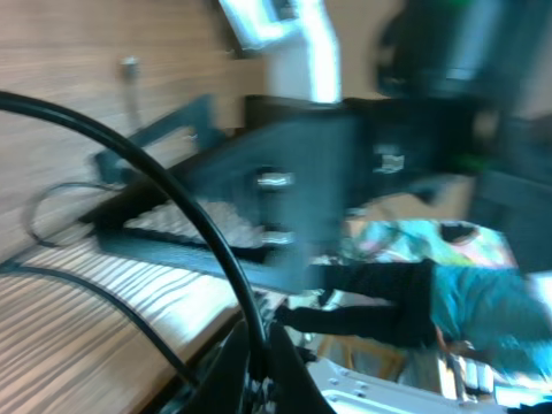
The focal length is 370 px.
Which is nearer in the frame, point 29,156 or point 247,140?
point 247,140

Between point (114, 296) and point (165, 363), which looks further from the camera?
point (165, 363)

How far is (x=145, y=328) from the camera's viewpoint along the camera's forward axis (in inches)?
16.99

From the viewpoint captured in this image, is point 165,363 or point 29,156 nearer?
point 29,156

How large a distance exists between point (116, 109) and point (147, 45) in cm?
9.5

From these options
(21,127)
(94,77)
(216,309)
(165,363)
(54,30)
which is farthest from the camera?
(216,309)

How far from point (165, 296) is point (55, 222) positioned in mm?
162

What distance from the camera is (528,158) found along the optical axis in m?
0.18

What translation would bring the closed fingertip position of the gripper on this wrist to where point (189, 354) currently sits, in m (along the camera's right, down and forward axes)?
(-0.111, 0.162, 0.393)

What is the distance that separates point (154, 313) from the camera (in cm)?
44.2

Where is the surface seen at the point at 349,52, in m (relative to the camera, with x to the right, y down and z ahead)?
(0.147, -0.313, 0.758)

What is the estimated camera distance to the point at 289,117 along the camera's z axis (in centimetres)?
12.2

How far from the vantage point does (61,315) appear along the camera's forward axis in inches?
13.83

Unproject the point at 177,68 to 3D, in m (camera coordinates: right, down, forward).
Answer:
(-0.127, -0.179, 0.476)

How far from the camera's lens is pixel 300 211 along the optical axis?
0.455 feet

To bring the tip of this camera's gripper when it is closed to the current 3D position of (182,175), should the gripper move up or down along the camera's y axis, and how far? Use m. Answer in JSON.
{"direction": "up", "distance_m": 0.044}

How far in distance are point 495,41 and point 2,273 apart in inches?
15.20

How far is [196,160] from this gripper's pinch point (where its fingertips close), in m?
0.06

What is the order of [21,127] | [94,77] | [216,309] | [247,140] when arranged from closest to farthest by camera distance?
[247,140] → [21,127] → [94,77] → [216,309]

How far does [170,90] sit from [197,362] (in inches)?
14.09

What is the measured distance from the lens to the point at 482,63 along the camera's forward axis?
0.578 feet

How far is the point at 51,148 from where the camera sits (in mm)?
345

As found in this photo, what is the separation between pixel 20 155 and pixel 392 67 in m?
0.32

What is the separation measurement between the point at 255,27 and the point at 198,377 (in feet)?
1.44

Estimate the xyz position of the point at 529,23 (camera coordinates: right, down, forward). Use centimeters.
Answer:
(11.0, -8.0, 16.4)

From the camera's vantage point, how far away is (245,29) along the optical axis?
168 millimetres

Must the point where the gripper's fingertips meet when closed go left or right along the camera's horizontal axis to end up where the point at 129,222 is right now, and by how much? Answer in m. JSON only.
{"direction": "left", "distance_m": 0.045}
